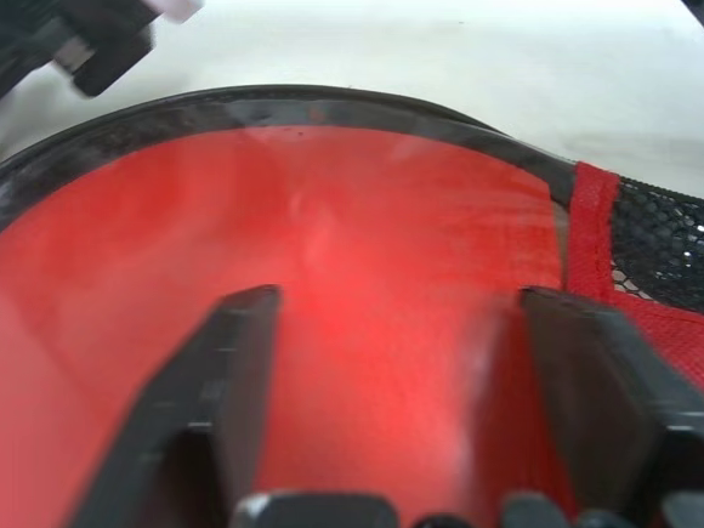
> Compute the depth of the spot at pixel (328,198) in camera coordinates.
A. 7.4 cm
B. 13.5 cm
B. 13.5 cm
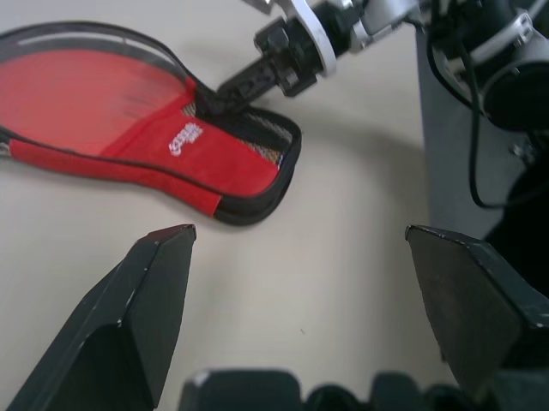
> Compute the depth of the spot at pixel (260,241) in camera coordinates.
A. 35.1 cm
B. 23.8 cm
B. 23.8 cm
